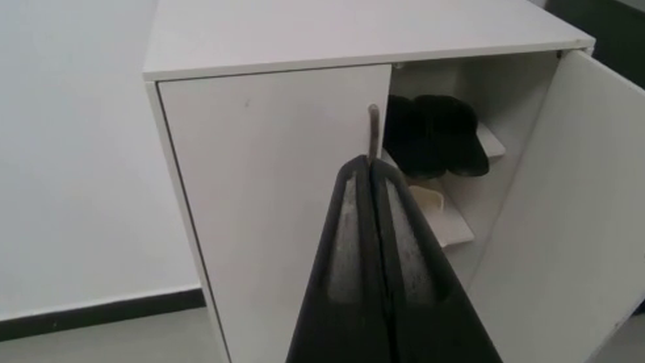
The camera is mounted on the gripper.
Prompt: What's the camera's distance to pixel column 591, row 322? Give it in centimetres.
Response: Pixel column 591, row 322 sits about 58.1 centimetres away.

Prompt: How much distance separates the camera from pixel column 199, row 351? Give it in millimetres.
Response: Somewhere near 1054 millimetres.

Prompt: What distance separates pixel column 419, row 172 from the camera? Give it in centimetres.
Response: Pixel column 419, row 172 sits about 65.1 centimetres away.

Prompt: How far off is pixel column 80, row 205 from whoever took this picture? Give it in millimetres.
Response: Maybe 868 millimetres.

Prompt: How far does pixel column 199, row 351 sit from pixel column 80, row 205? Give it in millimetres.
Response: They're about 447 millimetres apart.

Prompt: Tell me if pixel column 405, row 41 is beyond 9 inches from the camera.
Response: yep

